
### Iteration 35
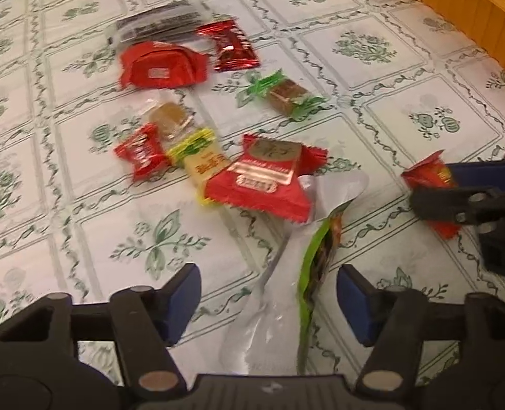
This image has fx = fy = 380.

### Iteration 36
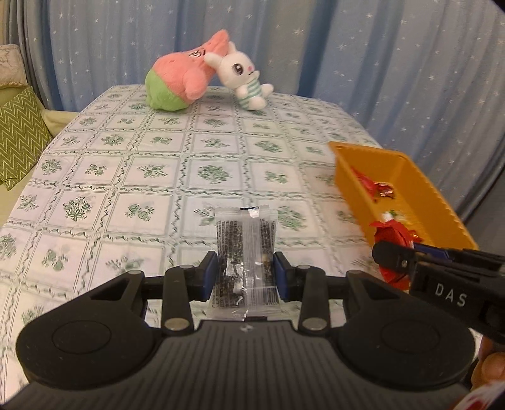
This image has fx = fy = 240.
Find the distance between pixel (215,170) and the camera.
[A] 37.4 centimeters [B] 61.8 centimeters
[A] 37.4 centimeters
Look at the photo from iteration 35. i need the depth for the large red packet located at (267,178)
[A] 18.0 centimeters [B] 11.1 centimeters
[A] 18.0 centimeters
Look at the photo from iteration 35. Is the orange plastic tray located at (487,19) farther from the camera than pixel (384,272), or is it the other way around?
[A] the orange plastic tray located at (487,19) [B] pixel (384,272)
[A] the orange plastic tray located at (487,19)
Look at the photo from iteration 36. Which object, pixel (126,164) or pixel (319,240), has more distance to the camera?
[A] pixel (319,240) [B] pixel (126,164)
[B] pixel (126,164)
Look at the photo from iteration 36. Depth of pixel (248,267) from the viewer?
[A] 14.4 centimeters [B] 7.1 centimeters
[A] 14.4 centimeters
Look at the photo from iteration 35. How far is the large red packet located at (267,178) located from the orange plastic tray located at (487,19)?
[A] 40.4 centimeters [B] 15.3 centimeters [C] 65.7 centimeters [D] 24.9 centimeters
[D] 24.9 centimeters
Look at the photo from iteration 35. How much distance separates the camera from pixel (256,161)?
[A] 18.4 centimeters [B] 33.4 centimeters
[A] 18.4 centimeters
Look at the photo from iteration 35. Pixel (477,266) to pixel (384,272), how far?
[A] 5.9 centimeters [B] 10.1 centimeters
[A] 5.9 centimeters
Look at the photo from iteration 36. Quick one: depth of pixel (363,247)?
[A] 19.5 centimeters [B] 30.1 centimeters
[B] 30.1 centimeters
